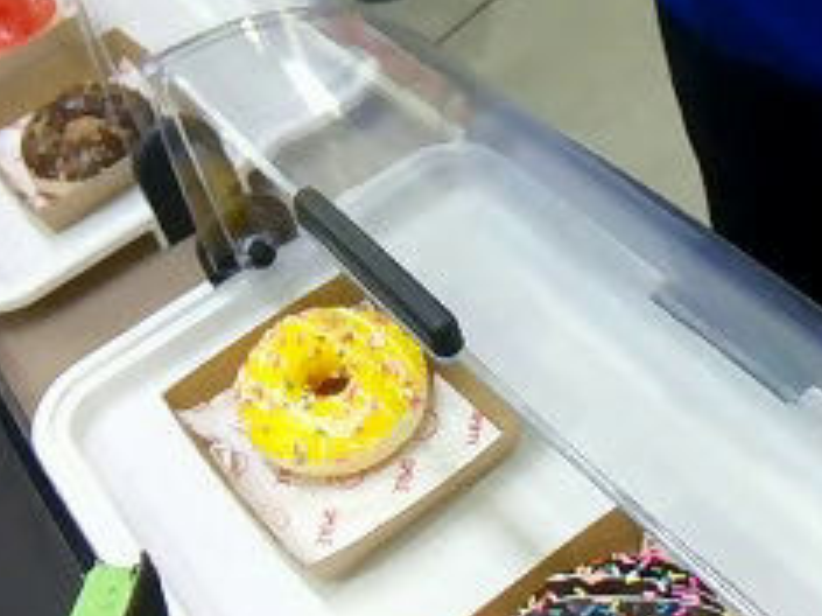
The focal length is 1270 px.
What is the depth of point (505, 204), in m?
0.560
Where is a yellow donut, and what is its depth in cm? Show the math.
Position in the image: (334, 386)
Edges: (236, 392), (428, 392)
Apparent size = 428 − 236 = 192 px
Real size ≈ 9.5 cm
Depth = focal length × real size / apparent size = 1270 × 9.5 / 192 = 62.8 cm
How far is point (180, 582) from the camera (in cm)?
55.2
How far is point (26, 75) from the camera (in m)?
0.853
